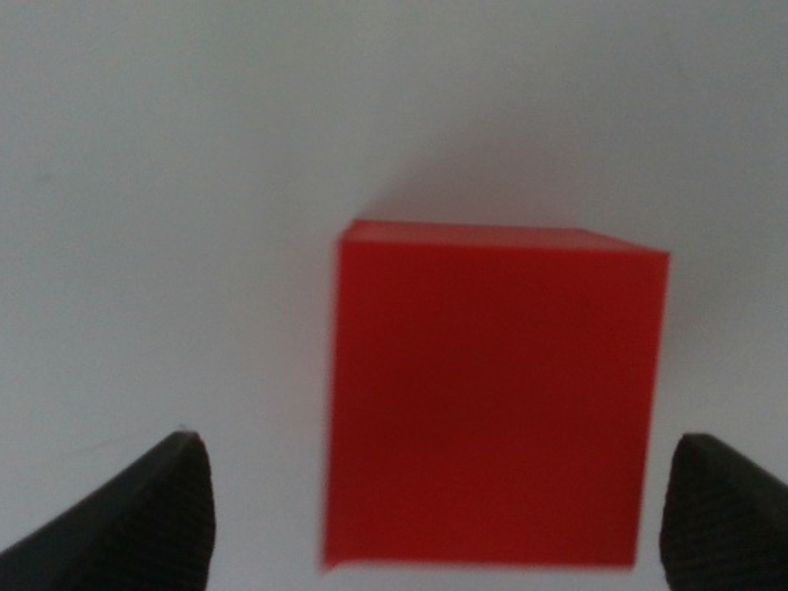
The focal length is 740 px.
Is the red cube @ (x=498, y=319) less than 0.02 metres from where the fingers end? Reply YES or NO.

NO

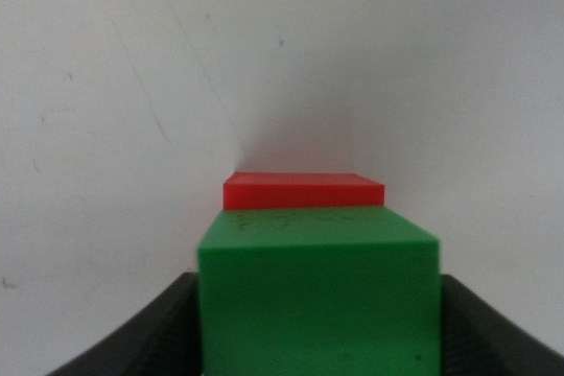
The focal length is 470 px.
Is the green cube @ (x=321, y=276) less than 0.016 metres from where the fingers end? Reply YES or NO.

NO

